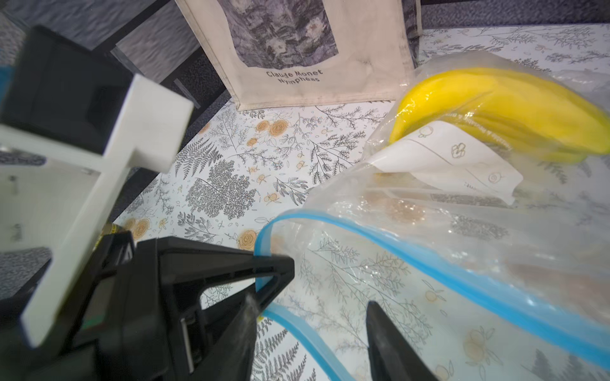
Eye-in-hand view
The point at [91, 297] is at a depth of eight centimetres.
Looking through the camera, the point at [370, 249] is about twenty-three centimetres away.
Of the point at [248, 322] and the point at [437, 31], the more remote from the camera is the point at [437, 31].
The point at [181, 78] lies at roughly forty-eight centimetres from the camera.
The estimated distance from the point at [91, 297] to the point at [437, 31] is fifty-three centimetres.
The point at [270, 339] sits twenty-two centimetres from the camera.
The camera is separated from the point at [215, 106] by fifty-three centimetres.
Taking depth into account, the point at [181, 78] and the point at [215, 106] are nine centimetres apart.
